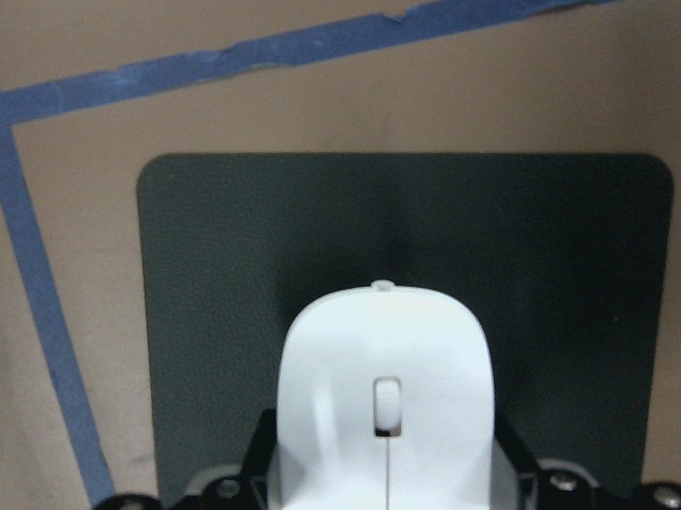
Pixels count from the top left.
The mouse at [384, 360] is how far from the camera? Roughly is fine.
12 cm

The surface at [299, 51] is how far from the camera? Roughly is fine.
15 cm

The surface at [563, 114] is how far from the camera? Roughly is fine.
15 cm

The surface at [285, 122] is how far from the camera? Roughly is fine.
15 cm

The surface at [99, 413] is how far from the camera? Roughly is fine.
16 cm

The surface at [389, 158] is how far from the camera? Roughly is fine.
15 cm

